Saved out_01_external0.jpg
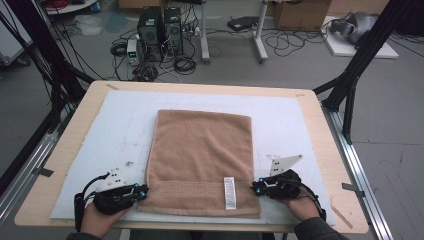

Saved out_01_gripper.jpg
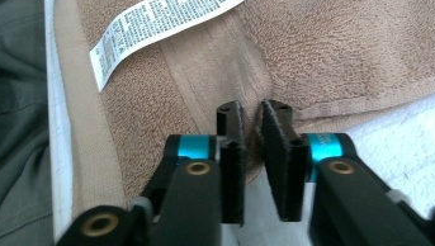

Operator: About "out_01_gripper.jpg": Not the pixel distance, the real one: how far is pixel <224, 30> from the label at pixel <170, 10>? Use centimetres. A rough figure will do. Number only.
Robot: 4
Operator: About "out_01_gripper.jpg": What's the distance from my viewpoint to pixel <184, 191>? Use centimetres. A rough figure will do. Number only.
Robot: 6
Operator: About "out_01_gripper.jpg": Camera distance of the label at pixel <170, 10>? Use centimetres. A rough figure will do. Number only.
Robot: 16
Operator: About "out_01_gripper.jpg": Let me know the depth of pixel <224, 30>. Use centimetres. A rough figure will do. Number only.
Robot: 15
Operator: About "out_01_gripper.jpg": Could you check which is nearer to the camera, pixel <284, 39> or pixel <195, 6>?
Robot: pixel <284, 39>
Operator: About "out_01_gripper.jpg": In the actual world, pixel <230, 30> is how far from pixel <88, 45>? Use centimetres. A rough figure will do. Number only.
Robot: 9
